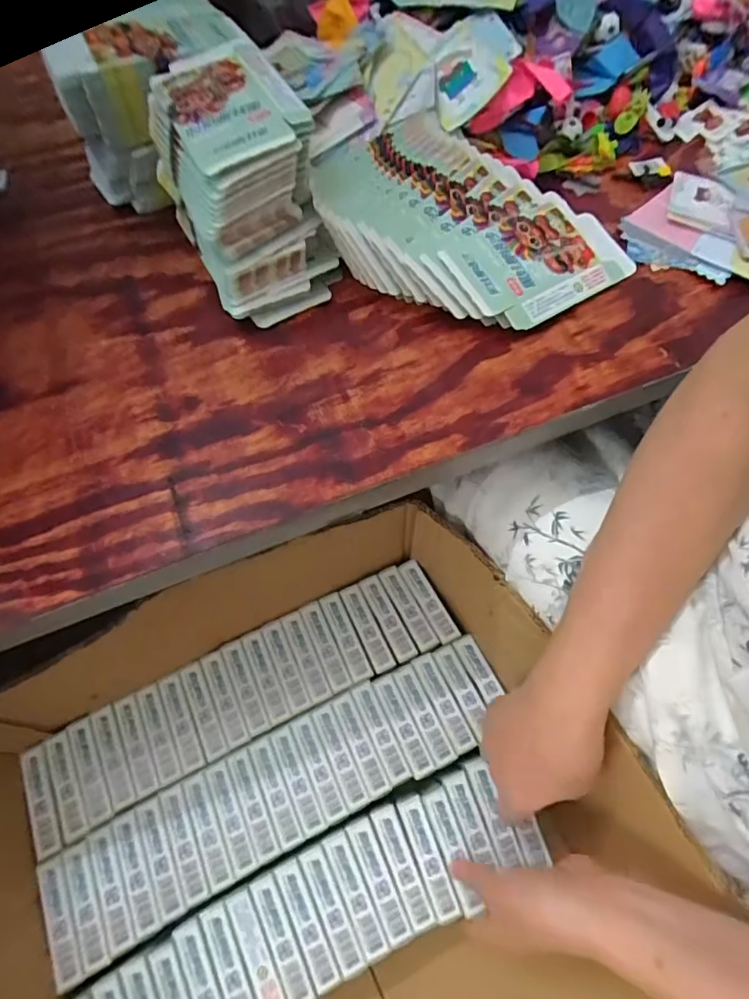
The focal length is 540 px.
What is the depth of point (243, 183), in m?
0.354
